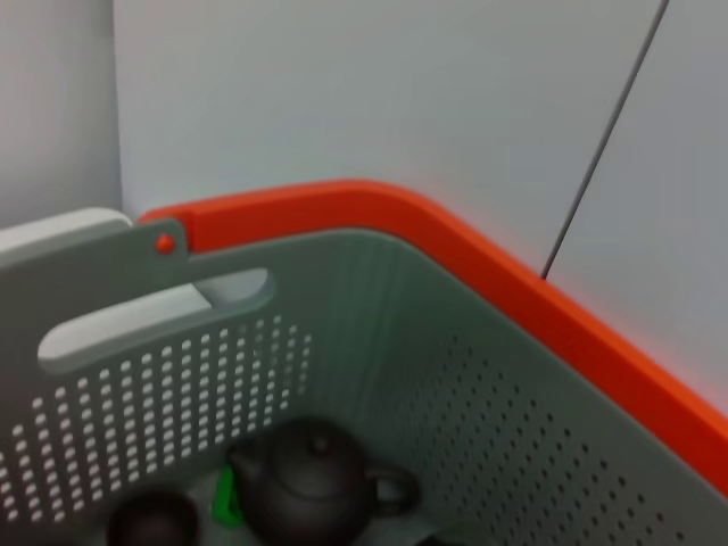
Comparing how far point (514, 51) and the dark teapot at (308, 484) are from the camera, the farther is the dark teapot at (308, 484).
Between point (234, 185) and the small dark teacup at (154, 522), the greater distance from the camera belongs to point (234, 185).
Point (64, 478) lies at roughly 34.6 centimeters from the camera.
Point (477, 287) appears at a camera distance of 33.4 centimeters.
